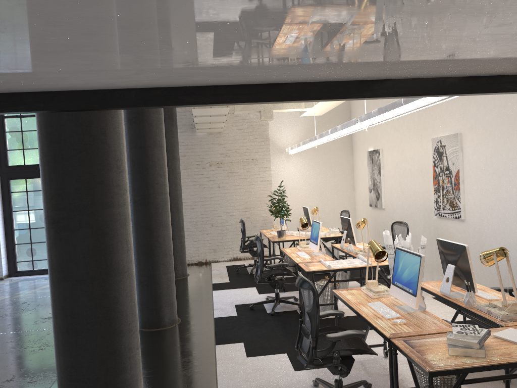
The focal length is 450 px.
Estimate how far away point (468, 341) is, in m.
2.77
